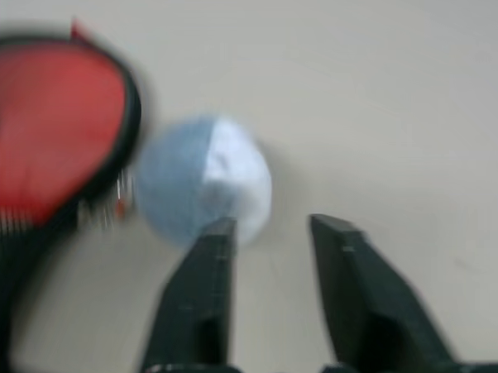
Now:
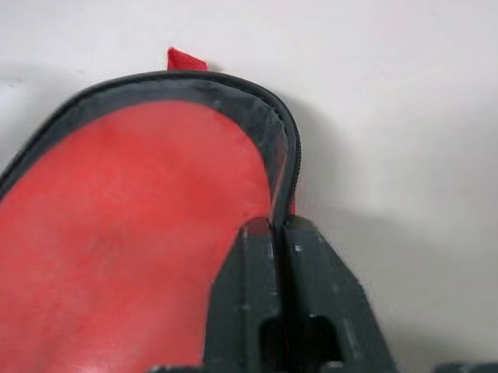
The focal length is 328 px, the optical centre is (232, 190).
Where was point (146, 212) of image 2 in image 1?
[22, 107]
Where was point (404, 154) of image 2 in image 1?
[165, 89]
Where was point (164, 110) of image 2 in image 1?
[33, 56]
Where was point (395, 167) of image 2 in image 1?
[159, 94]
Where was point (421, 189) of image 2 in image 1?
[169, 103]
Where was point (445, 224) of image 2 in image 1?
[175, 116]
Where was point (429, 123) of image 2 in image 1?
[179, 77]
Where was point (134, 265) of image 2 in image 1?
[14, 131]
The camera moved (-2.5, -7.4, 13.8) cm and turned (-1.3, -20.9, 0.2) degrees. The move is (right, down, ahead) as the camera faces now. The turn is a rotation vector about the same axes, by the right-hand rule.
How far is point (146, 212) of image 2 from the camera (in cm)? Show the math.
In image 1: (22, 107)
Lens distortion: small
With the camera's turn undone = (22, 107) rotated by (1.3, 20.9, -0.2) degrees = (163, 112)
Disparity in y = 112 - 212 = -100 px
Pixels from centre = 112 - 190 = -78 px
Depth = (focal length × move down - pixels from centre × move ahead) / disparity = (328 × (-7.4) - (-78) × 13.8) / (-100) = (-2427.2 - (-1076.4)) / (-100) = -1350.8 / (-100) = 13.5 cm
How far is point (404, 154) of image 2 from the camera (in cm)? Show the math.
In image 1: (165, 89)
Lens distortion: small
With the camera's turn undone = (165, 89) rotated by (1.3, 20.9, -0.2) degrees = (286, 82)
Disparity in x = 286 - 404 = -118 px
Pixels from centre = 286 - 232 = 54 px
Depth = (focal length × move right - pixels from centre × move ahead) / disparity = (328 × (-2.5) - 54 × 13.8) / (-118) = (-820 - 745.2) / (-118) = -1565.2 / (-118) = 13.3 cm
